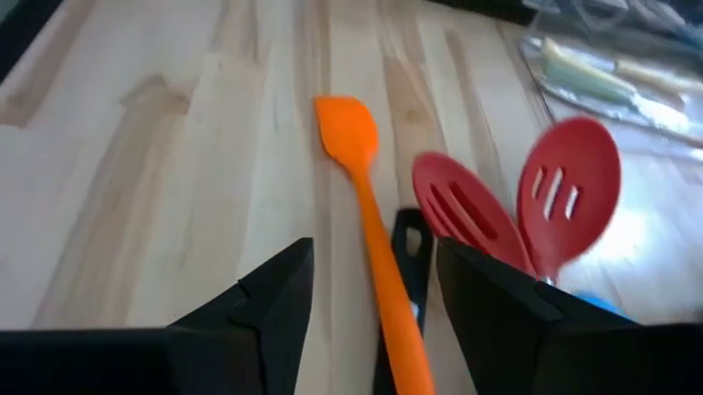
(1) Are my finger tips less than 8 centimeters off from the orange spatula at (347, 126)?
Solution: no
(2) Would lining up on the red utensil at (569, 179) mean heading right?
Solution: yes
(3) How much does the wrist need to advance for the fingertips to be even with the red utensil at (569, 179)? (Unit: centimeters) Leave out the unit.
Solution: 12.9
